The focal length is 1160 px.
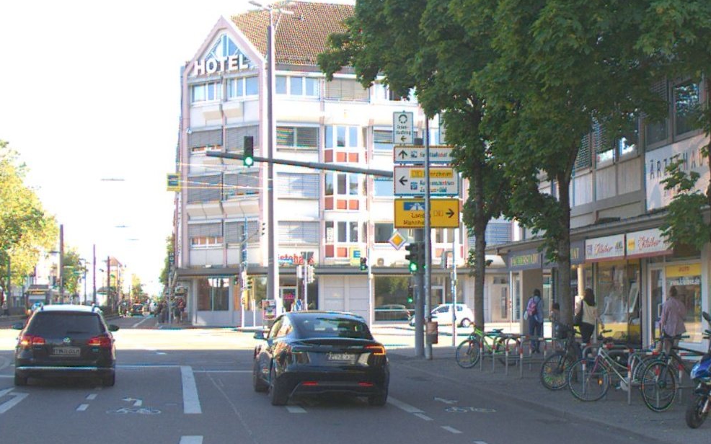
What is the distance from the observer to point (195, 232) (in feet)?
262

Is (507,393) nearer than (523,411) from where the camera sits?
No

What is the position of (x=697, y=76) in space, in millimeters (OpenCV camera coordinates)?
(4060, -1659, 13635)

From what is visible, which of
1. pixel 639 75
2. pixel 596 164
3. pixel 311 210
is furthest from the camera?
pixel 311 210

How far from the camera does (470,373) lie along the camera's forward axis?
25.5 m

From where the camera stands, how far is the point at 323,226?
77.9m

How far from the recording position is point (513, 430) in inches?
582

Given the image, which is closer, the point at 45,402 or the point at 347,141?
the point at 45,402

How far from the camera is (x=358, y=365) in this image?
683 inches

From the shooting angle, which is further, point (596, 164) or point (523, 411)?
point (596, 164)

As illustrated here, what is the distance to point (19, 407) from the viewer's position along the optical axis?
18.0 metres

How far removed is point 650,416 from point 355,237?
207ft

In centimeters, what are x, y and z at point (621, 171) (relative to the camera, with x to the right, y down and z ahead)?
(715, -129, 3089)

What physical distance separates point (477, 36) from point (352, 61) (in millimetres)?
9875

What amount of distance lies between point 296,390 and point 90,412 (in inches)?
116

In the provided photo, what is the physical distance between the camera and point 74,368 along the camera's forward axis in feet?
68.7

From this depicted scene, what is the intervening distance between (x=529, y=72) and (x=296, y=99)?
62972 millimetres

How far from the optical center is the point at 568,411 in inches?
666

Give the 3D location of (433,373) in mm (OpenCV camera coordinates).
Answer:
(1738, 3224, 25983)

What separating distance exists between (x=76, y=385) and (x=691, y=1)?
13.9 m

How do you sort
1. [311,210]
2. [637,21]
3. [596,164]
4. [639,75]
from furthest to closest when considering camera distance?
[311,210], [596,164], [639,75], [637,21]

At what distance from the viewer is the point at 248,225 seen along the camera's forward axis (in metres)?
77.0

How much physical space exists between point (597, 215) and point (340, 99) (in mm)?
46568
